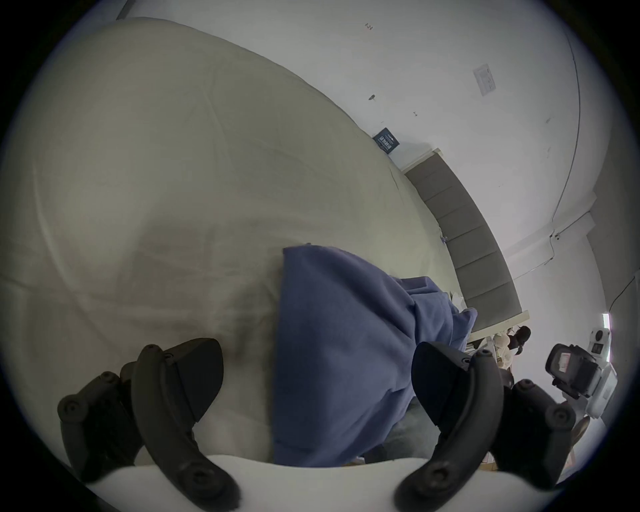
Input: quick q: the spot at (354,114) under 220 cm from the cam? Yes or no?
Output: yes
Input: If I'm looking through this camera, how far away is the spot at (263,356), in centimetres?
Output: ~10.6 cm
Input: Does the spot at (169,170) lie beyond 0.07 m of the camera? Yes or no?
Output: yes
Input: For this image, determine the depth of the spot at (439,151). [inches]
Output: ~40.7 in
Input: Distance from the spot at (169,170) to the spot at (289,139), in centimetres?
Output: ~19.0 cm
